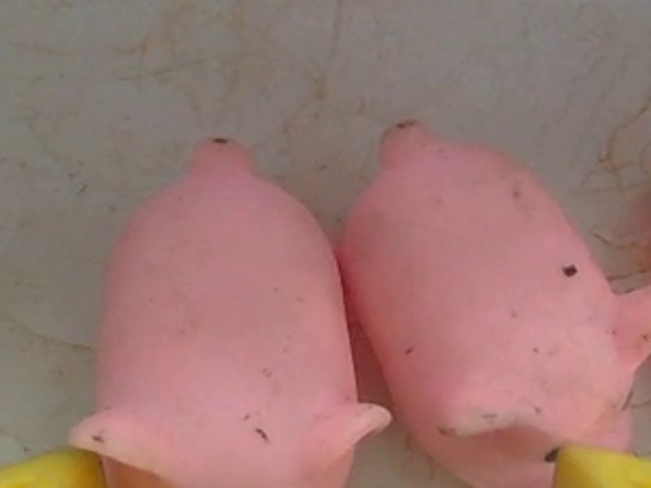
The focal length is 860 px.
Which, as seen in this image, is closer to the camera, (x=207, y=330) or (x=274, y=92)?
(x=207, y=330)

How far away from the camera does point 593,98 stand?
0.14 m

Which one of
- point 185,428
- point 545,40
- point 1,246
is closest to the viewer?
point 185,428

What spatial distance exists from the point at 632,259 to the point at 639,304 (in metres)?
0.03

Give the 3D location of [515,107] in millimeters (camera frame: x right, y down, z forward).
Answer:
(30, -22, 133)

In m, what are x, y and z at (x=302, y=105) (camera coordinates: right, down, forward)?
(-0.003, -0.021, 0.128)

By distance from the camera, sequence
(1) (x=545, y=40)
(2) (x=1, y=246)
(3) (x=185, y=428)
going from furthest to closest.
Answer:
(1) (x=545, y=40), (2) (x=1, y=246), (3) (x=185, y=428)

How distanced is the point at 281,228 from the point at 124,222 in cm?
3.1

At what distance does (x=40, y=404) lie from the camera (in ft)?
0.37

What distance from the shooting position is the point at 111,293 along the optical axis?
3.92 inches

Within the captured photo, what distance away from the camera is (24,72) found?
12.4 cm

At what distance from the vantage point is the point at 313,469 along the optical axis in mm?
90

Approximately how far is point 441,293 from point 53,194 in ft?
0.19

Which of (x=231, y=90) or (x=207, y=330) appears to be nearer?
(x=207, y=330)

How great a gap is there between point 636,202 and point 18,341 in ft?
0.30

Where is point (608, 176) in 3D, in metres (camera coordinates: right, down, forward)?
(0.044, -0.011, 0.132)

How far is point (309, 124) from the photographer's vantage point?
0.13m

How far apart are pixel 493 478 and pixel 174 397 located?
0.04 meters

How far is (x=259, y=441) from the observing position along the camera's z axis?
89 mm

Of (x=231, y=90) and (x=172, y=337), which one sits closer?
(x=172, y=337)

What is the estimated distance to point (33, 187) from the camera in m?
0.12

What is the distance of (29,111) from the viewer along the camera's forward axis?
0.12 metres
